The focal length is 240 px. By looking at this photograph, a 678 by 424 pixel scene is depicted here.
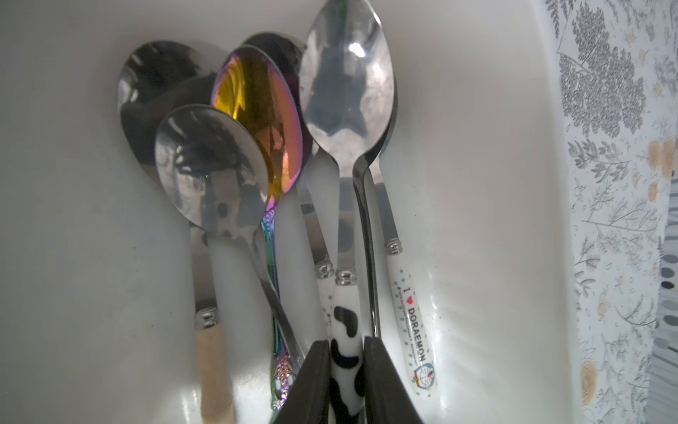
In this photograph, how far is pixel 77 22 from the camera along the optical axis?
0.082 m

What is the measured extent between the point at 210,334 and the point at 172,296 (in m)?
0.021

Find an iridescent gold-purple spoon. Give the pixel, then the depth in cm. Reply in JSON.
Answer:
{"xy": [257, 117], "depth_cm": 9.7}

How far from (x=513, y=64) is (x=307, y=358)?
0.116 metres

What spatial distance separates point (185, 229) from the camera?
9.6cm

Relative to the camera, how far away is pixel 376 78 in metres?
0.096

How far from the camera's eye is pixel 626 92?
234 millimetres

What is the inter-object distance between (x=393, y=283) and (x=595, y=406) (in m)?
0.274

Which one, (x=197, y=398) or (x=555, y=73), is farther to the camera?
(x=555, y=73)

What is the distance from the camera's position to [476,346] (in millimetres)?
132

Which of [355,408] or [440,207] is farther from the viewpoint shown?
[440,207]

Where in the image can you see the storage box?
(477, 183)

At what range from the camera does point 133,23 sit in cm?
8.8

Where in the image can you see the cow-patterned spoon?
(345, 323)

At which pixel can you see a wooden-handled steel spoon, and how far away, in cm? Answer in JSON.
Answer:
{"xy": [213, 348], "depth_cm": 9.9}

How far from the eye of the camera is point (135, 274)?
91 millimetres

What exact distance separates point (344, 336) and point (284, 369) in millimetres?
55

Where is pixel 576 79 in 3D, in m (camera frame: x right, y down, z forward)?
(0.198, -0.106, 0.202)

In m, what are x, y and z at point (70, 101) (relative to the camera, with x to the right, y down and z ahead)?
(-0.094, -0.036, 0.082)

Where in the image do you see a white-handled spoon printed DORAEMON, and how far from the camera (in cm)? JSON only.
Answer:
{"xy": [410, 323], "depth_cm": 13.3}

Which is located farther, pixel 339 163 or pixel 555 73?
pixel 555 73

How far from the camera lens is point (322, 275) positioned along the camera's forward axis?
11.7 cm
